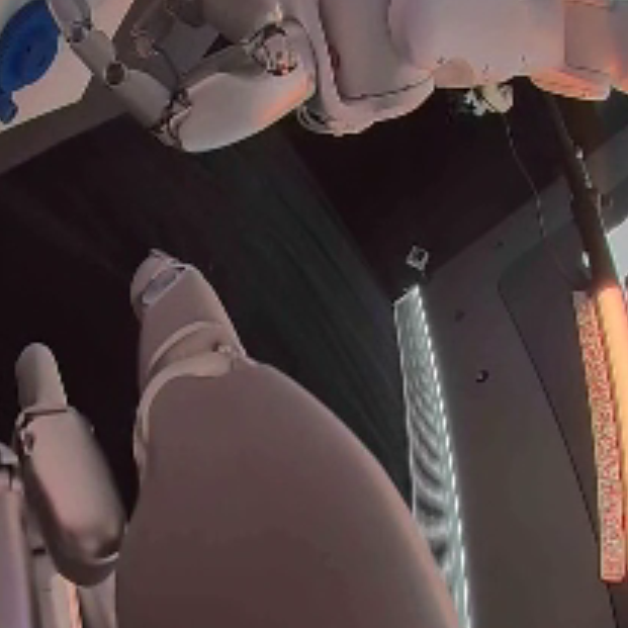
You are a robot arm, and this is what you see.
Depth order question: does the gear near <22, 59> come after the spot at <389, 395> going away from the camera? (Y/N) N
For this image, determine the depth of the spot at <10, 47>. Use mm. approx. 204 millimetres
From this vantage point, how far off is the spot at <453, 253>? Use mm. approx. 3470 millimetres
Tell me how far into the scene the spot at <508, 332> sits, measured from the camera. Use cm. approx. 272.0 centimetres
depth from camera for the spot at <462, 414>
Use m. approx. 2.593 metres
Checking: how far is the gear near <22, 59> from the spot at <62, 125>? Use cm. approx. 22.7 centimetres
